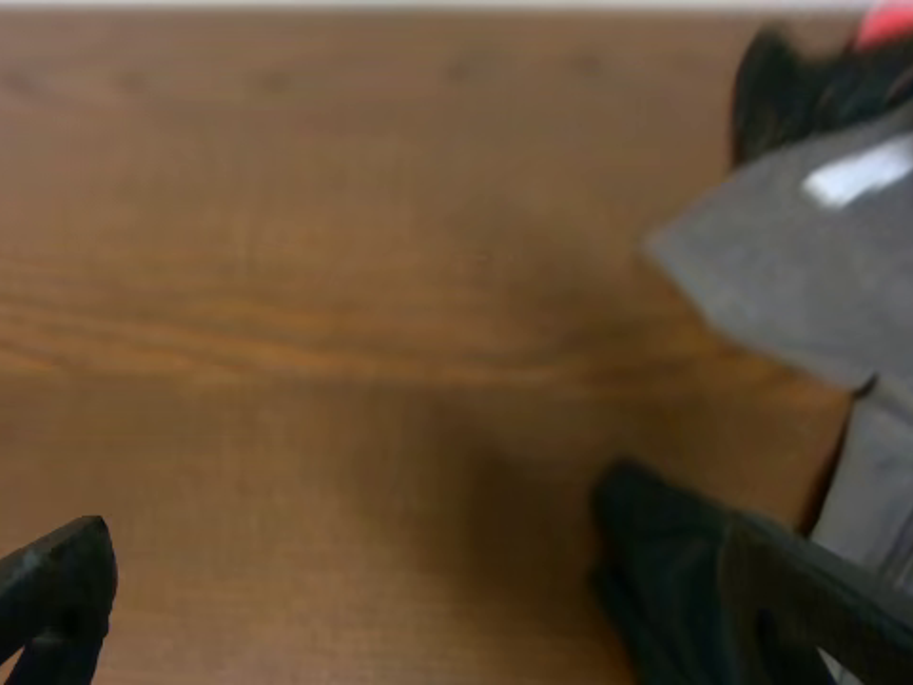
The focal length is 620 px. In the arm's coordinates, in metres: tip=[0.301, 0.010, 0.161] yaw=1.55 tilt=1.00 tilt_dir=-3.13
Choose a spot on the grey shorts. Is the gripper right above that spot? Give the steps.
Grey shorts: pixel (912, 265)
Going straight down, the gripper lands at: (429, 670)
Error right in the image ≈ 0.246 m
Error up in the image ≈ 0.181 m
Image right, in the arm's axes = (cos(yaw), sin(yaw)) = (cos(1.55), sin(1.55)) = (0.021, 1.000)
Image up, in the arm's axes = (-sin(yaw), cos(yaw)) = (-1.000, 0.021)
Move = error right * image right + error up * image up = 0.246 * (0.021, 1.000) + 0.181 * (-1.000, 0.021) = (-0.176, 0.250) m
New position = tip + move = (0.301, 0.010) + (-0.176, 0.250) = (0.125, 0.260) m
Distance to move = sqrt((-0.176)^2 + 0.250^2) = 0.306 m
Lined up (within 0.02 m)? 0.306 >= 0.02, so no
